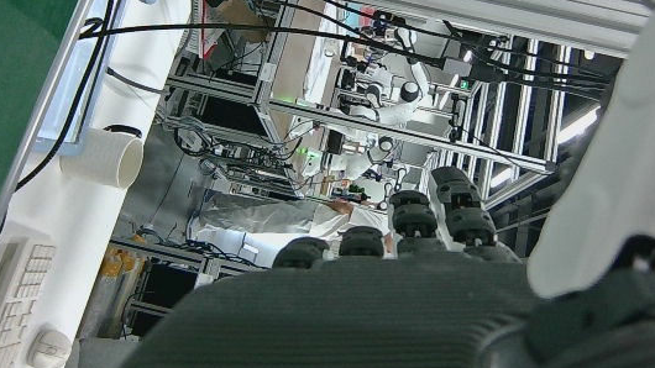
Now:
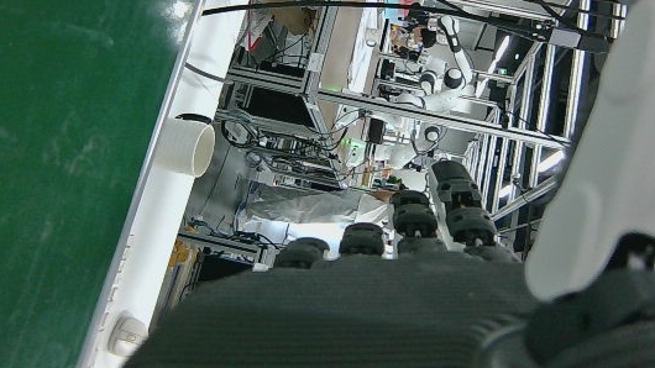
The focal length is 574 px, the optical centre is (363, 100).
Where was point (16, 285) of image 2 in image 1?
out of view
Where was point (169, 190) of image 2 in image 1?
[97, 202]
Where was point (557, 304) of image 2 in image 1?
on the gripper
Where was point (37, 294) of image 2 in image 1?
out of view
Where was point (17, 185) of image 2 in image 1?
out of view
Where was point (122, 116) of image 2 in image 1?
out of view
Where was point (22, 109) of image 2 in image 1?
out of view
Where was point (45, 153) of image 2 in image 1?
out of view
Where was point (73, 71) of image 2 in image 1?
out of view
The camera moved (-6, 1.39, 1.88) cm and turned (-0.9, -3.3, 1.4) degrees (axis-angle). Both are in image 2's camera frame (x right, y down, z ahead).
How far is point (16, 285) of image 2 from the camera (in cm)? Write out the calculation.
Same point in image 1: out of view, so can't triangulate
Depth: about 21.3 cm
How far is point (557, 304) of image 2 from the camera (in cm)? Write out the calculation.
Same point in image 1: it moves with the camera, so can't triangulate
Depth: about 12.0 cm
